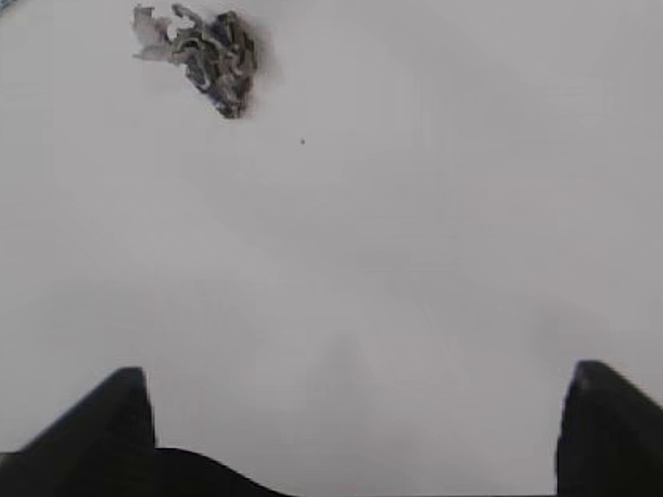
The estimated depth of point x=550, y=180 from the camera is 28.9 cm.
Measured point to point, point x=550, y=180 and point x=494, y=469 are 12.0 cm apart.
The distance between the lens and point x=363, y=246 is 30.5 cm.
From the lens, point x=494, y=469 is about 31.7 cm away.
The range from the camera to point x=616, y=155 is 28.4 cm.
